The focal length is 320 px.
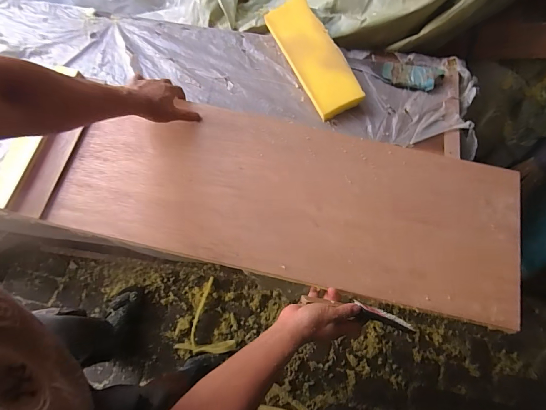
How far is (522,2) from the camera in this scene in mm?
656

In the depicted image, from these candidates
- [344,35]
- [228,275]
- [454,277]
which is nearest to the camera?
[454,277]

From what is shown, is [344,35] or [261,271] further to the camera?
[344,35]

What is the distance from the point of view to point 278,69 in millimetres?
712

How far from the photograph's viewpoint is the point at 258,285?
4.122 ft

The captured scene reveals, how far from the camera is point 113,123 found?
0.643 metres

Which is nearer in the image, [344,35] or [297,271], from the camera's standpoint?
[297,271]

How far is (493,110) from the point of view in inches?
30.76

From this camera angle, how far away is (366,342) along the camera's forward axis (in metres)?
1.184

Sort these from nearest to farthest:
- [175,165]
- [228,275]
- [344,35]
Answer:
1. [175,165]
2. [344,35]
3. [228,275]

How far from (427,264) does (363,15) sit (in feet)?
1.766

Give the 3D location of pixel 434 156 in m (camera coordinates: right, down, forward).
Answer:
(0.315, -0.095, 0.607)

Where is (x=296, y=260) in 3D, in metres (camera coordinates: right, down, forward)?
(0.042, 0.097, 0.554)

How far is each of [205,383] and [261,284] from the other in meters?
0.855

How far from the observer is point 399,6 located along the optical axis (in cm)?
68.3

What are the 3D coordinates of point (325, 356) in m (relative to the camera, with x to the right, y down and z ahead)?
(0.195, 0.561, 1.174)

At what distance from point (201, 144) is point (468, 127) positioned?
1.799ft

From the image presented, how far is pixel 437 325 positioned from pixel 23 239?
149.8 cm

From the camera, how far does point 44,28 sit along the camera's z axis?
0.759 metres

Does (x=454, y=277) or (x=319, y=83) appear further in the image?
(x=319, y=83)

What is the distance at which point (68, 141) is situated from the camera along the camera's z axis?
627 millimetres

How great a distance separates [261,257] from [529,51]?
791mm

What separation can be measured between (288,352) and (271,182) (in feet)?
0.967
